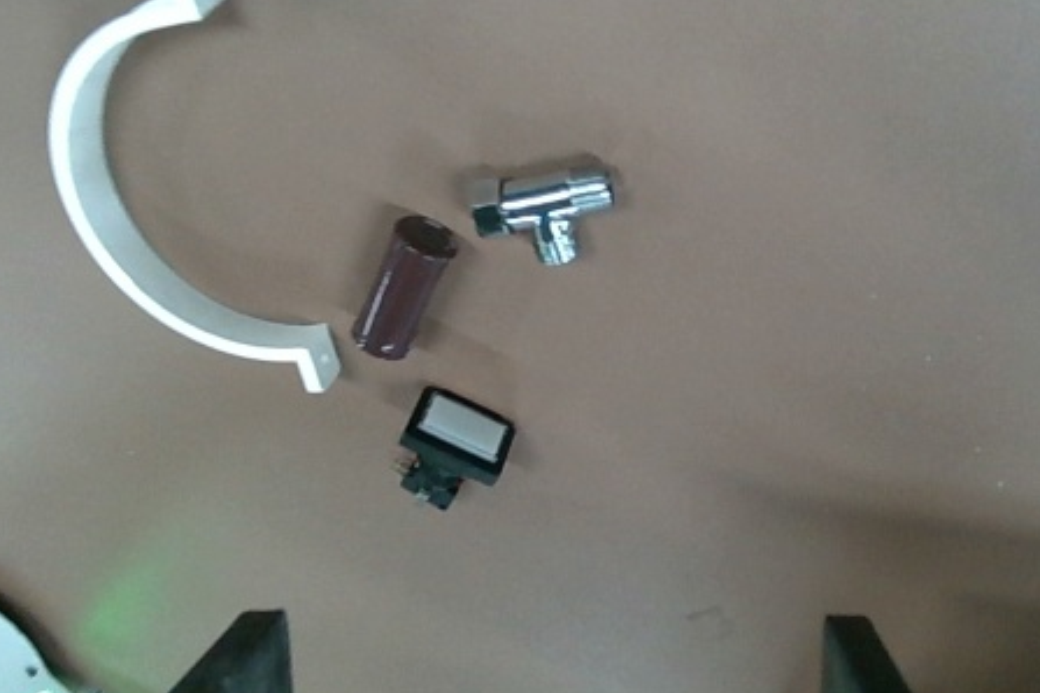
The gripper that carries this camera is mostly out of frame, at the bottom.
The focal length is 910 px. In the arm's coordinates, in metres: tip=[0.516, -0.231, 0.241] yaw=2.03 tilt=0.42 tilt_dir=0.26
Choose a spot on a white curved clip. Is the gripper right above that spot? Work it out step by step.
White curved clip: at (126, 256)
Going straight down, the gripper lands at: (635, 190)
Error right in the picture ≈ -0.231 m
Error up in the picture ≈ -0.030 m
Picture right, in the arm's axes = (cos(yaw), sin(yaw)) = (cos(2.03), sin(2.03)) = (-0.443, 0.896)
Picture up, in the arm's axes = (-sin(yaw), cos(yaw)) = (-0.896, -0.443)
Move = error right · picture right + error up · picture up = -0.231 · (-0.443, 0.896) + (-0.030) · (-0.896, -0.443) = (0.129, -0.194) m
Goal = tip + move = (0.516, -0.231) + (0.129, -0.194) = (0.645, -0.425) m
Length of the move = √(0.129² + (-0.194)²) = 0.233 m
Lined up (within 0.02 m)? 0.233 ≥ 0.02, so no
